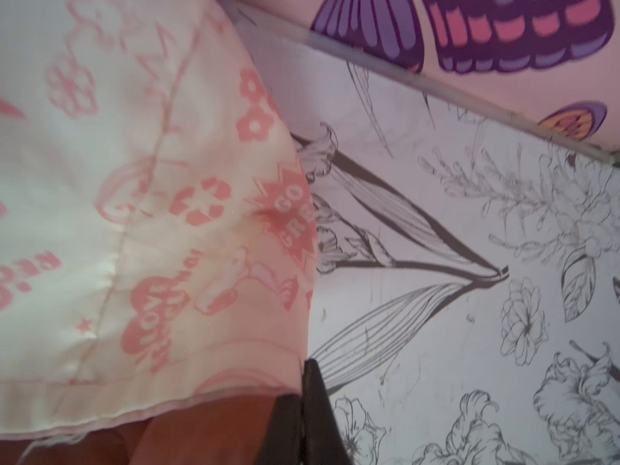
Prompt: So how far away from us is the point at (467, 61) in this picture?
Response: Its depth is about 21.4 centimetres.

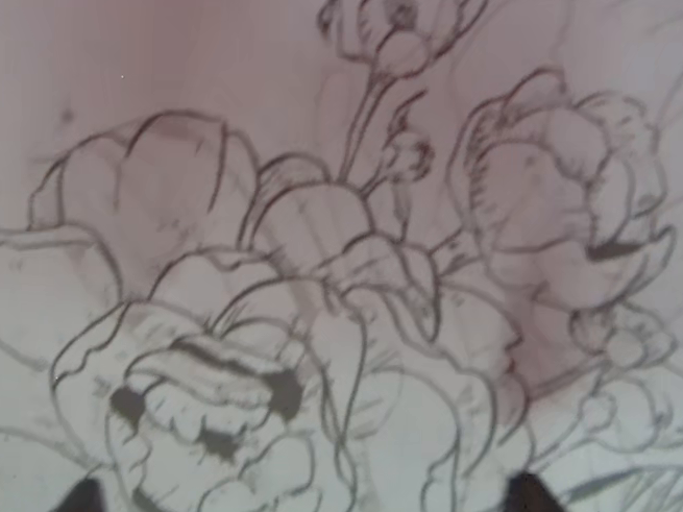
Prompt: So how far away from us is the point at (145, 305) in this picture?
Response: Its depth is about 11.9 centimetres.

